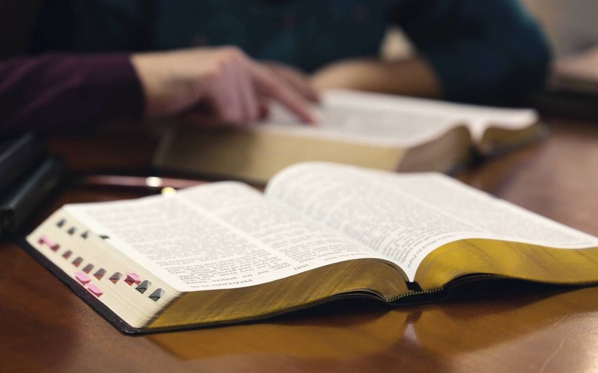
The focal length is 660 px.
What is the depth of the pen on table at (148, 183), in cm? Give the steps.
Edge pixels: (76, 179), (205, 183)
Real size ≈ 14.5 cm
Apparent size = √((205 − 76)² + (183 − 179)²) = 129 px
Depth = focal length × real size / apparent size = 660 × 14.5 / 129 = 74.2 cm
